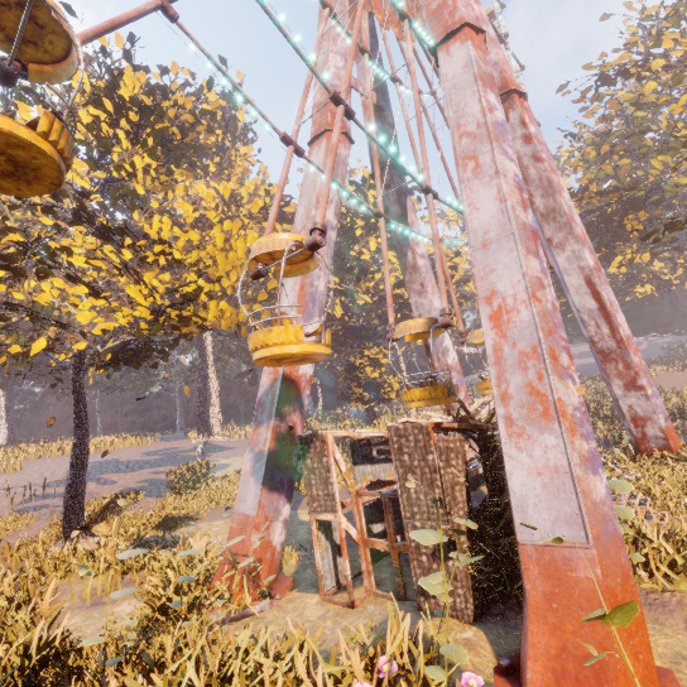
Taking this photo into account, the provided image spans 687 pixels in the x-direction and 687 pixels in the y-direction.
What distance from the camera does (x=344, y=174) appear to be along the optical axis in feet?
53.1

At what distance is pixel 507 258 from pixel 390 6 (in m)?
18.6

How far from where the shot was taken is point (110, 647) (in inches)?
344

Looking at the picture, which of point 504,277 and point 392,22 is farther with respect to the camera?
point 392,22

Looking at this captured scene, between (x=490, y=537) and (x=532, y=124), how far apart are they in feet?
49.6

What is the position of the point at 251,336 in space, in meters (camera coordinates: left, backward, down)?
(1.85, -8.17, -0.15)

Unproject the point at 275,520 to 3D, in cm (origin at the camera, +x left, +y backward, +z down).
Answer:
(188, -1142, 491)

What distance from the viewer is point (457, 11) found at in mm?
12368

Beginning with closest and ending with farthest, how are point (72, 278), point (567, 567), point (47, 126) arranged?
1. point (47, 126)
2. point (567, 567)
3. point (72, 278)

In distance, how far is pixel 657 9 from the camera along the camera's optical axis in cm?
2606

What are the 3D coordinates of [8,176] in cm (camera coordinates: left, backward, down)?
(476, -562, -238)

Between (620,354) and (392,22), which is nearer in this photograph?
(620,354)

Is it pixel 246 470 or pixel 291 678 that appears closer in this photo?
pixel 291 678

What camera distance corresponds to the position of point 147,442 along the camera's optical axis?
47.1 meters

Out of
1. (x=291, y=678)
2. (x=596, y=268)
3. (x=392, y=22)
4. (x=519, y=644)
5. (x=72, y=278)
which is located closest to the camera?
(x=291, y=678)

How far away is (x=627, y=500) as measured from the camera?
11056 millimetres

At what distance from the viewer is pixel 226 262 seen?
1779 cm

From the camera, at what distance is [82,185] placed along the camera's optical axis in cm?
1632

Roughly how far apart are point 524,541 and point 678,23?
36.8 meters

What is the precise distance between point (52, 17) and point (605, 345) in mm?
19127

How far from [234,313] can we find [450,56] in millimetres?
13121

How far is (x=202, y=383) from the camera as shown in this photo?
43820 mm

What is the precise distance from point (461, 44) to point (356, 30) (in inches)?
126
